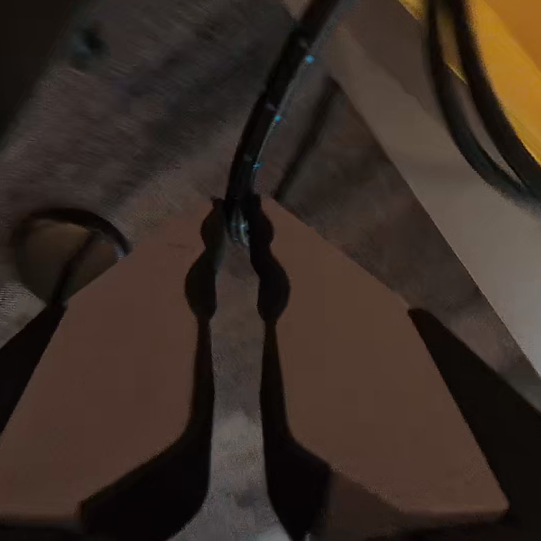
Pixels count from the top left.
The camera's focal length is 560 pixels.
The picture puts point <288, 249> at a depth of 4 inches.
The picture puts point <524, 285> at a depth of 12 inches.
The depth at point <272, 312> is 4 inches.
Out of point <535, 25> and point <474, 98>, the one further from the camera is point <535, 25>.
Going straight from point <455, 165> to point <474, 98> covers 4 inches.
